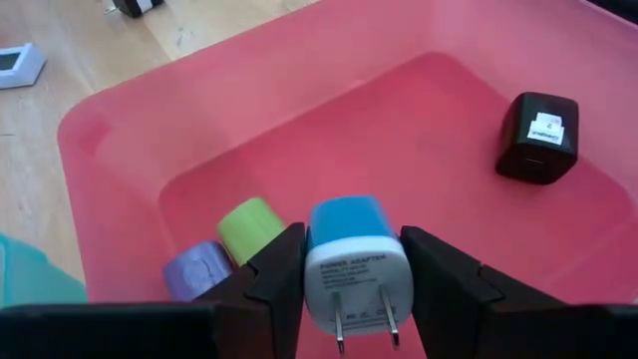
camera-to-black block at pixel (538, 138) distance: 16.1 centimeters
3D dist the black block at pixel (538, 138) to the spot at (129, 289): 20.0 centimeters
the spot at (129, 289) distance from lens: 12.6 centimeters
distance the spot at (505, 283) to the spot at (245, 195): 15.5 centimeters
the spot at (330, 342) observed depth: 14.9 centimeters
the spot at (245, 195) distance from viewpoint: 19.5 centimeters
